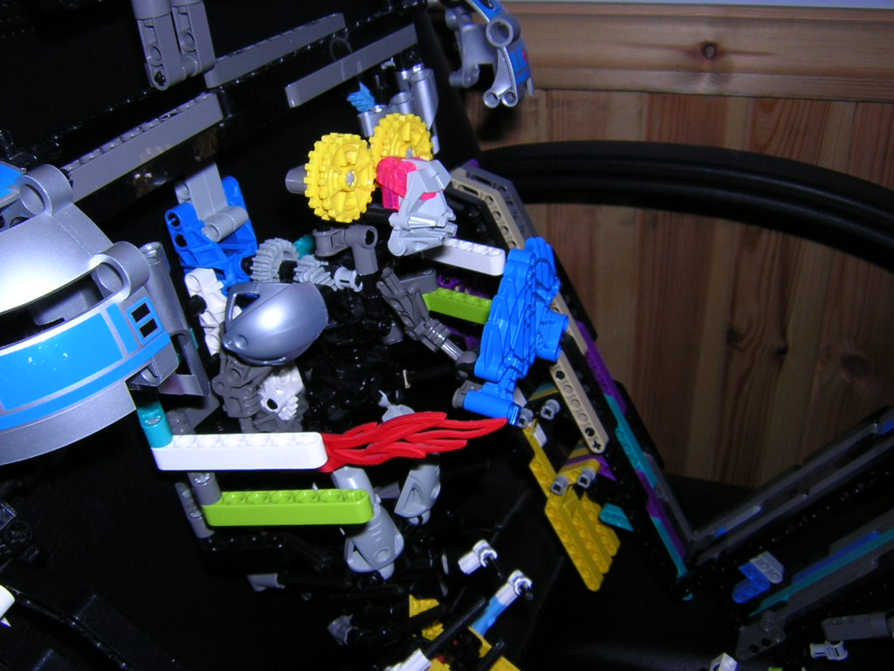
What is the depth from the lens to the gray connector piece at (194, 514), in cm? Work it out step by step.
Opposite edges: (176, 482), (207, 538)
True span parallel to the image plane ~ 2.3 cm
Apparent span = sqrt((207 - 176)**2 + (538 - 482)**2) = 64 px
Focal length ~ 930 px
Depth = focal length * true span / apparent span = 930 * 2.3 / 64 = 33.4 cm
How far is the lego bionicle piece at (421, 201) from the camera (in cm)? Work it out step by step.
Opposite edges: (411, 158), (411, 255)
True span parallel to the image plane ~ 3.2 cm
Apparent span = 255 - 158 = 97 px
Depth = focal length * true span / apparent span = 930 * 3.2 / 97 = 30.7 cm
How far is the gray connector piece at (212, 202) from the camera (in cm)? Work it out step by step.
Opposite edges: (192, 175), (232, 233)
True span parallel to the image plane ~ 2.5 cm
Apparent span = sqrt((232 - 192)**2 + (233 - 175)**2) = 70 px
Depth = focal length * true span / apparent span = 930 * 2.5 / 70 = 33.2 cm
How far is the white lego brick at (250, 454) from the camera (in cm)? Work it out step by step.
Opposite edges: (152, 454), (325, 451)
True span parallel to the image plane ~ 5.1 cm
Apparent span = sqrt((325 - 152)**2 + (454 - 451)**2) = 173 px
Depth = focal length * true span / apparent span = 930 * 5.1 / 173 = 27.4 cm
